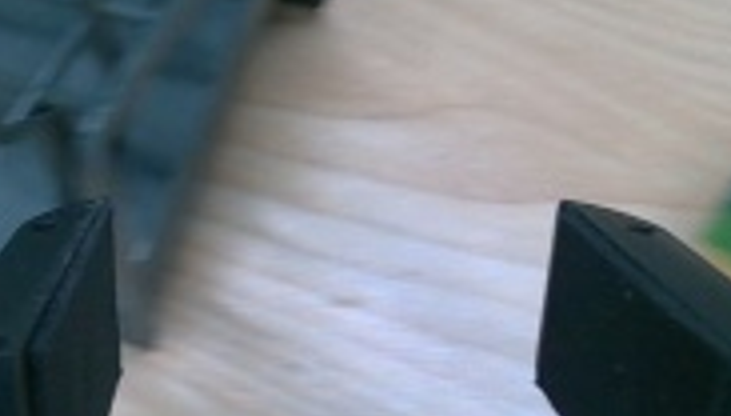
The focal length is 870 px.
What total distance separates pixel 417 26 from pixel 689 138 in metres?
0.06

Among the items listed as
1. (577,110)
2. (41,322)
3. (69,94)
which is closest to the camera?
(41,322)

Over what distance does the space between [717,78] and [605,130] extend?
30 mm

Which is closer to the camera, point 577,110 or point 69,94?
point 69,94

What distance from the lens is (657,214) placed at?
0.18m

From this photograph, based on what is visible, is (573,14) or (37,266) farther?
(573,14)

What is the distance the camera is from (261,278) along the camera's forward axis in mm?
167

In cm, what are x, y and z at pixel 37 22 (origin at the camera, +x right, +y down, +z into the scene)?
(-6.2, -3.5, 15.9)

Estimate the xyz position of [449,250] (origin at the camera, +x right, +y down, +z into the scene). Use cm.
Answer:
(1.6, 0.8, 17.2)

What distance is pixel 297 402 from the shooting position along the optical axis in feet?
0.51

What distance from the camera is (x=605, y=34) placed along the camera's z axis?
205 mm

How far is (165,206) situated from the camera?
149 mm

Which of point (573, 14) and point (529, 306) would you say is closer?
point (529, 306)

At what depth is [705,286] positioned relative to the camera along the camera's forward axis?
0.09m

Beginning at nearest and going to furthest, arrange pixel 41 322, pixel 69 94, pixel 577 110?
pixel 41 322 → pixel 69 94 → pixel 577 110

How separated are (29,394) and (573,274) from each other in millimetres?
61

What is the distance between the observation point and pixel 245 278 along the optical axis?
0.17 meters

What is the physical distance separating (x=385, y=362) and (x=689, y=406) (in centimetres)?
8.5

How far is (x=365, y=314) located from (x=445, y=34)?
7.3 centimetres

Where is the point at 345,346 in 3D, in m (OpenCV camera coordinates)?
(-0.004, 0.025, 0.160)

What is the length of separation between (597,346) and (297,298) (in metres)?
0.08

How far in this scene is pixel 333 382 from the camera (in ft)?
0.51

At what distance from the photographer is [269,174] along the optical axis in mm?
180
